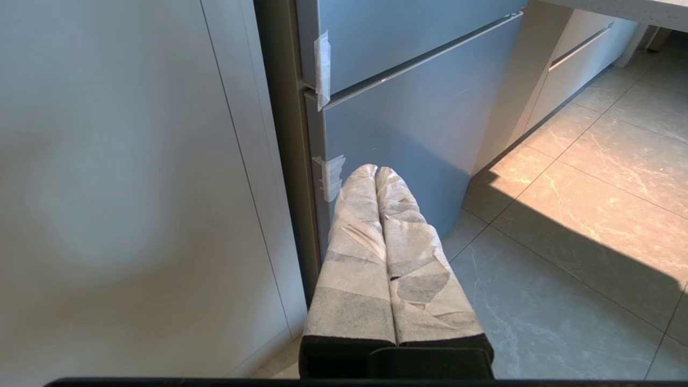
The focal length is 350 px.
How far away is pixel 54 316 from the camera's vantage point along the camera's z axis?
1.568 feet

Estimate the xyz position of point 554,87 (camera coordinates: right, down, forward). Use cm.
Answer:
(94.4, -46.3, 157.3)

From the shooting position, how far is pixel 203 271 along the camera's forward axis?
0.631 m

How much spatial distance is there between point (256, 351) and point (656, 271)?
133.1 centimetres

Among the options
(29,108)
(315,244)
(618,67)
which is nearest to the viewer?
(29,108)

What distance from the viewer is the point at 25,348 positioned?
0.474 m

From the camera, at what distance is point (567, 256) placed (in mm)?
1247

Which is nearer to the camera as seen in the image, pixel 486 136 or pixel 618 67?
pixel 486 136

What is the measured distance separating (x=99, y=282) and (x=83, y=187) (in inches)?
6.20

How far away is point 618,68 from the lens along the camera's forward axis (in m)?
2.233

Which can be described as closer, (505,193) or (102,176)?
(102,176)

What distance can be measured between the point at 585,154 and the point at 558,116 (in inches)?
12.21

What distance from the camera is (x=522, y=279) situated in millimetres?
1182

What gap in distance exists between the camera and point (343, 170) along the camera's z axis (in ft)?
2.019

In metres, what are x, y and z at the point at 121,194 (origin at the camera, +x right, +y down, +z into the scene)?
(-0.276, 0.002, 0.451)

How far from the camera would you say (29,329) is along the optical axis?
463 millimetres

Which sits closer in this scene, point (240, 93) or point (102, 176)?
point (102, 176)

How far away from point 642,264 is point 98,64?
5.220ft

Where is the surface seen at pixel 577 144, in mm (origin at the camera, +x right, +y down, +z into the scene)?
(1130, -230, 1700)

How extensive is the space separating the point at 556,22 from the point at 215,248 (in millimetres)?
1244

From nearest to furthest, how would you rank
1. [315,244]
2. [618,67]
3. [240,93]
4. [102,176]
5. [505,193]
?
[102,176] < [240,93] < [315,244] < [505,193] < [618,67]

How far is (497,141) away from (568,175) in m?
0.431

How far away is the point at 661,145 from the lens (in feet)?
5.545
